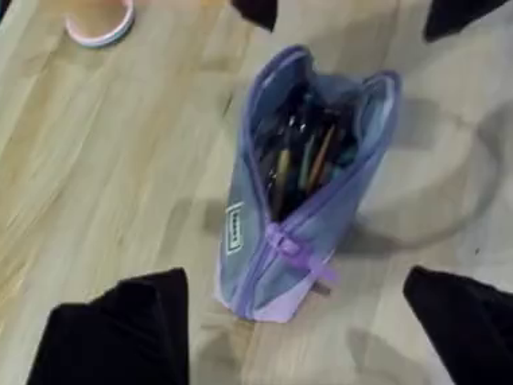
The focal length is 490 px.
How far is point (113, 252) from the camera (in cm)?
47.1
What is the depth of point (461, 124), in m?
0.437
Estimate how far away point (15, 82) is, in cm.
56.6
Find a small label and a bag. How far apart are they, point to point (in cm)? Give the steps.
Small label: pixel (233, 213), depth ≈ 39.6 cm
Bag: pixel (275, 253), depth ≈ 34.8 cm
Difference across the image ≈ 4.1 cm
Depth difference = 39.6 − 34.8 = 4.8 cm
Straight-line distance = √(difference across the image² + depth difference²) = √(4.1² + 4.8²) = 6.3 cm
